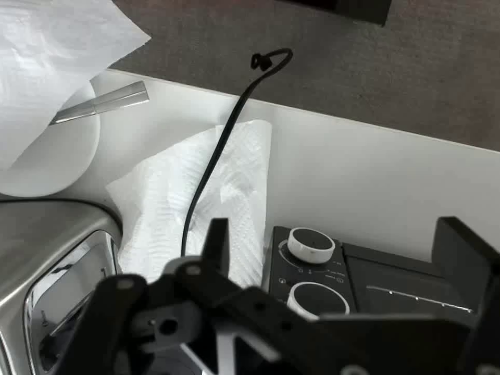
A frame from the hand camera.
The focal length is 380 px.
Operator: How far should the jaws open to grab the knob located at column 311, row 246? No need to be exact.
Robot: 40 mm
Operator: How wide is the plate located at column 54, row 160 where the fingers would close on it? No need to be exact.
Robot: 56 mm
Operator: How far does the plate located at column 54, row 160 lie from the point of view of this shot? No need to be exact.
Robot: 395 mm
